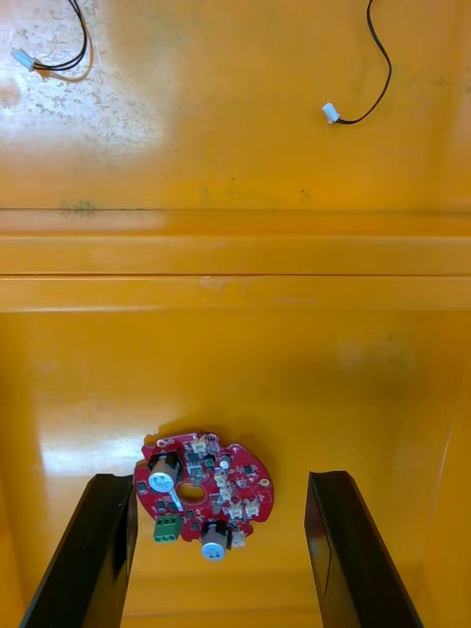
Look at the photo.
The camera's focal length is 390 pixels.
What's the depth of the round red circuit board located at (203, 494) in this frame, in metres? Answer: 0.253
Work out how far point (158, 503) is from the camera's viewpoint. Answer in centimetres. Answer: 25.6
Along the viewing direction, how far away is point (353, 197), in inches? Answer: 8.0
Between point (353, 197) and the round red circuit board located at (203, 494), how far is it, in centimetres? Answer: 20.6
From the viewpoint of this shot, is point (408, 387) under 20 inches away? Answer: yes
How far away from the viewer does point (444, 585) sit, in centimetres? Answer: 27.2
